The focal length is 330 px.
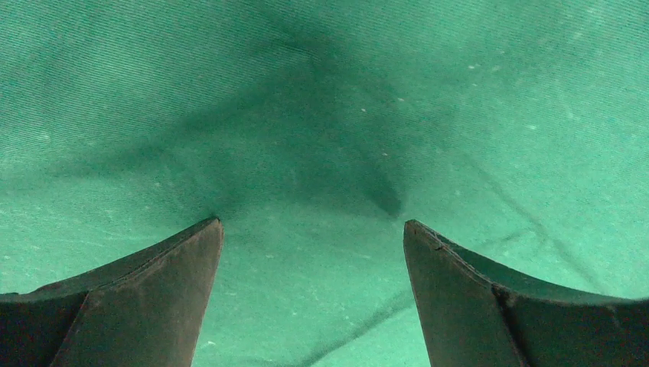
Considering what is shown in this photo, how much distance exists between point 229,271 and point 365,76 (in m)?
0.119

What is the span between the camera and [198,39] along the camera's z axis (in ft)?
0.356

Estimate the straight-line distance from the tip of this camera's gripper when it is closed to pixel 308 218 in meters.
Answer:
0.005

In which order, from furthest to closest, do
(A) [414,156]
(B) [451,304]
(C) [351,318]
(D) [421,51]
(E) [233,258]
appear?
(C) [351,318] > (E) [233,258] > (A) [414,156] > (D) [421,51] > (B) [451,304]

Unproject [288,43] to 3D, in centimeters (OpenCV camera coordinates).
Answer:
(-1.1, -4.8, 10.9)

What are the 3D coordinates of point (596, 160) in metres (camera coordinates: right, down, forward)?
(0.118, -0.012, 0.141)

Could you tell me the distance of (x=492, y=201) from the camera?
0.152 m

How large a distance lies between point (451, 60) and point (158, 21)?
9.9 centimetres

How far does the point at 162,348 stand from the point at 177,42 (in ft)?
0.315

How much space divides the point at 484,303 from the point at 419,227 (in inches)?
2.22

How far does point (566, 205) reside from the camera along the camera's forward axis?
0.155m

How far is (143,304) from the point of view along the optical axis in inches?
3.37

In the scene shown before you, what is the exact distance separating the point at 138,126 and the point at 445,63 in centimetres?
11.6

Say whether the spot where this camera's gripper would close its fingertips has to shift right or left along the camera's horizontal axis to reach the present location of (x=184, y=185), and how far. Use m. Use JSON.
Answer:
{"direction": "left", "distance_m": 0.054}

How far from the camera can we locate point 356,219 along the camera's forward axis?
15.5 centimetres

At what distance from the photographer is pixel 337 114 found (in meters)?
0.125

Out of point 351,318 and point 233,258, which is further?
point 351,318

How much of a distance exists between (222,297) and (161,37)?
13.4 cm

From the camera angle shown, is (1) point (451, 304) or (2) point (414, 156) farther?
(2) point (414, 156)

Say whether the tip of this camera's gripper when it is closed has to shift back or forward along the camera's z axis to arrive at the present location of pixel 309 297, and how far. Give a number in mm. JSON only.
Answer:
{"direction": "forward", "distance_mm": 35}

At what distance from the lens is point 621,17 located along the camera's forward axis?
0.110 meters

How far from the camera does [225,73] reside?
0.377ft

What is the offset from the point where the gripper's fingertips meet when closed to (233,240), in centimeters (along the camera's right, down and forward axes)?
(-3.8, 0.9, 1.1)

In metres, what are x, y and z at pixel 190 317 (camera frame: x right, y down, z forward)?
(-0.046, 0.045, 0.115)

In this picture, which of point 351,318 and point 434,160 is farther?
point 351,318

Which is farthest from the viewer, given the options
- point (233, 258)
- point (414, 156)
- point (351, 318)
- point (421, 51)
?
point (351, 318)

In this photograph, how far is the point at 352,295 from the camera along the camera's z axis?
0.185m
